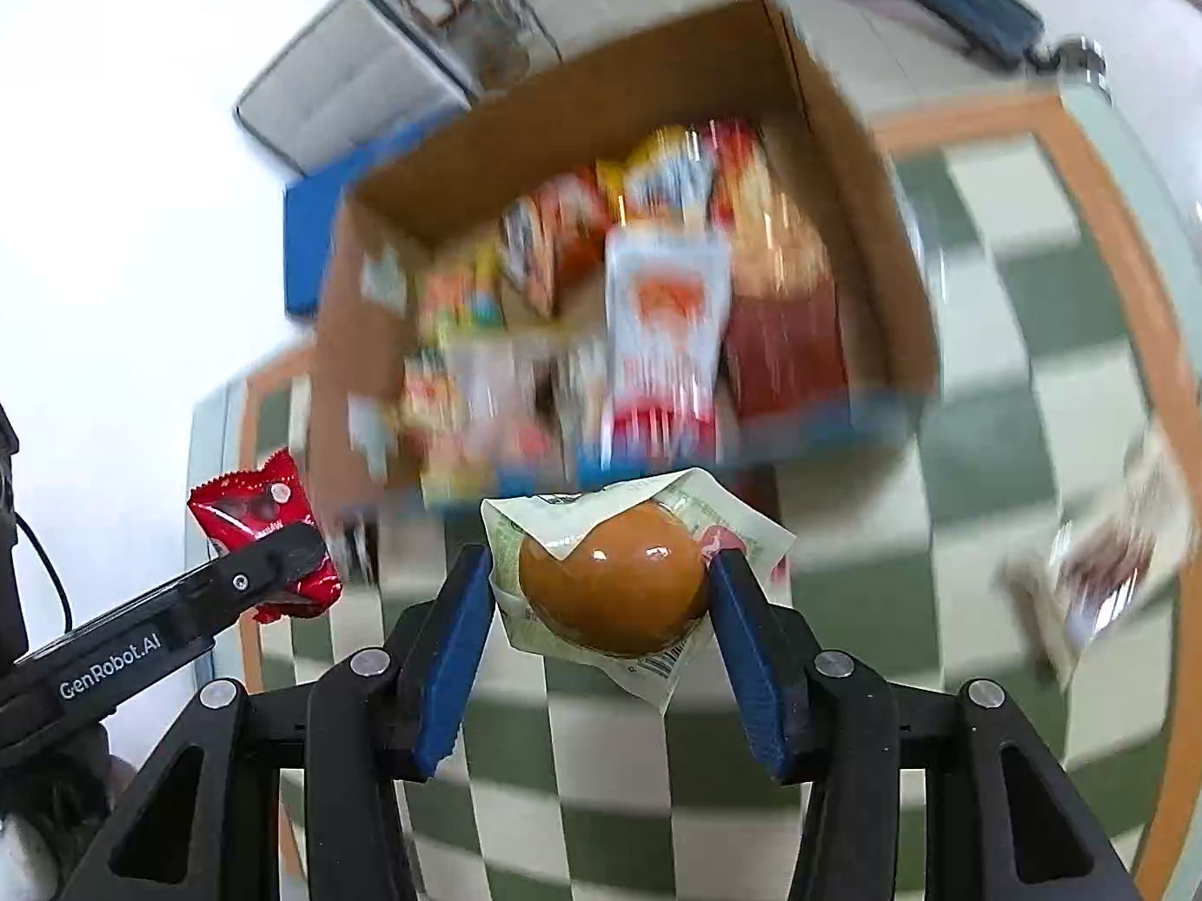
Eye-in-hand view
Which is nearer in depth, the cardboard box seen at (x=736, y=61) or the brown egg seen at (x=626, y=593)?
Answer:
The brown egg
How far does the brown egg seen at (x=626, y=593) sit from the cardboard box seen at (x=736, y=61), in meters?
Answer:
0.334 m
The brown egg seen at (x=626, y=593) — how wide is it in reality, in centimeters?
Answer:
3.8 cm
